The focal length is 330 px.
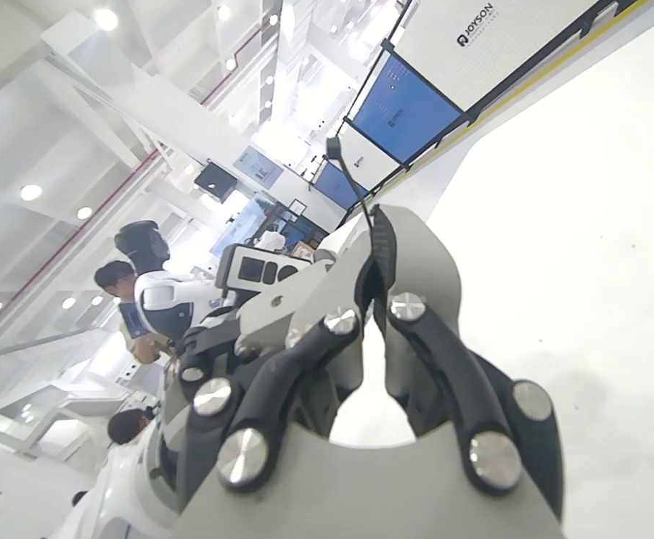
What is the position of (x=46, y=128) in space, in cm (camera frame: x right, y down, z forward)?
(-280.1, -150.9, 387.7)

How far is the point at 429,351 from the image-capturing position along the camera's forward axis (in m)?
0.079

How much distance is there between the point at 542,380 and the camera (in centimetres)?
20.6

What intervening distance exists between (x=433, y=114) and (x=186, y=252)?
4.177 metres

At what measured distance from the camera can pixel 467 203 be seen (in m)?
0.452

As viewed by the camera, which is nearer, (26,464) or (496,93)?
(496,93)

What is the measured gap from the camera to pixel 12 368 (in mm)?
5183

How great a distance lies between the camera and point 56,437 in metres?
4.888

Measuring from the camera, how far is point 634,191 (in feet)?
0.658

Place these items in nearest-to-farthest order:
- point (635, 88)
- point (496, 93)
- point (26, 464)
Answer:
point (635, 88)
point (496, 93)
point (26, 464)

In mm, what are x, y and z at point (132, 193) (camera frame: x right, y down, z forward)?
(-2511, -1085, 4906)

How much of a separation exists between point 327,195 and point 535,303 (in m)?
4.691

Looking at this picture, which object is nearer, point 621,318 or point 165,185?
point 621,318

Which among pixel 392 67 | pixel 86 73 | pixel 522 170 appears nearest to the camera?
pixel 522 170

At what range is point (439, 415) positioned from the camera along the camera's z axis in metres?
0.078

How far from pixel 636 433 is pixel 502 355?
0.108 meters

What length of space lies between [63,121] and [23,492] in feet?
13.256

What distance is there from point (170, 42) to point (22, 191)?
2.280 metres

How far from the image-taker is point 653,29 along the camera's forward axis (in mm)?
261

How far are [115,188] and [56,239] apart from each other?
885 millimetres

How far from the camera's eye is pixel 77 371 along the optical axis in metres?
5.350

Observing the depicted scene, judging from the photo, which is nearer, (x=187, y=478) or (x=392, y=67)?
(x=187, y=478)

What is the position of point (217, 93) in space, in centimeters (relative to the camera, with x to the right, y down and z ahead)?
(-153.5, -258.3, 484.0)
